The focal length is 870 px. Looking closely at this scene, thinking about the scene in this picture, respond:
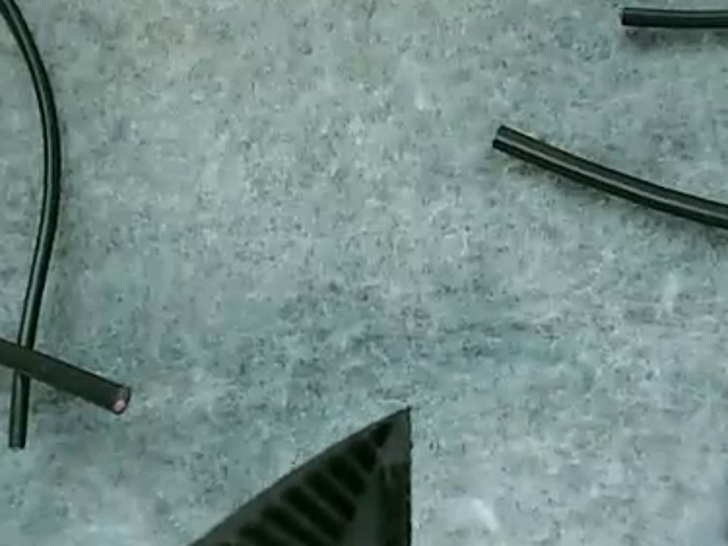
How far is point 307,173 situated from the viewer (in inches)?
7.30

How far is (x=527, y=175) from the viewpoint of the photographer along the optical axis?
0.171m

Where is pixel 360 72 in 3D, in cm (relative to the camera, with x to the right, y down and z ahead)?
(-0.1, -4.1, 18.4)

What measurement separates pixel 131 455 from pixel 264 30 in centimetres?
9.5

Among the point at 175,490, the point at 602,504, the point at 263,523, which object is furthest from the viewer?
the point at 175,490

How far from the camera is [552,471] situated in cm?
16.3

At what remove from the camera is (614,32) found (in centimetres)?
16.9

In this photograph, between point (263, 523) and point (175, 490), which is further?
point (175, 490)

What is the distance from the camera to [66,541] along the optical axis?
0.193m

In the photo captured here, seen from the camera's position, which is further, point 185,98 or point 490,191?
point 185,98

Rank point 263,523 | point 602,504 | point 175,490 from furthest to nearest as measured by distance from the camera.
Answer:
1. point 175,490
2. point 602,504
3. point 263,523

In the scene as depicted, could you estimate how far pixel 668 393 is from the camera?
0.159 metres

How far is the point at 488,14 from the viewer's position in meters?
0.177

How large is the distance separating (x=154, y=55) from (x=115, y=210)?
35 millimetres

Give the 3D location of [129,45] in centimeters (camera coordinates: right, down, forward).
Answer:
(-5.1, -5.0, 20.2)

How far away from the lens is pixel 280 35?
191 millimetres

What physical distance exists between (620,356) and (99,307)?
0.365ft

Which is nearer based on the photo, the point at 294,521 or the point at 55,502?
the point at 294,521

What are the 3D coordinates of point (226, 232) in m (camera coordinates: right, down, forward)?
(-0.029, -0.009, 0.190)

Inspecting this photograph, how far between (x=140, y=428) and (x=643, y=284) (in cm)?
10.8

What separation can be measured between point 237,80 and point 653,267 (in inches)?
3.76

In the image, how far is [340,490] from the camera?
0.109 m

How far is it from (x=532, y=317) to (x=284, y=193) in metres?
0.058
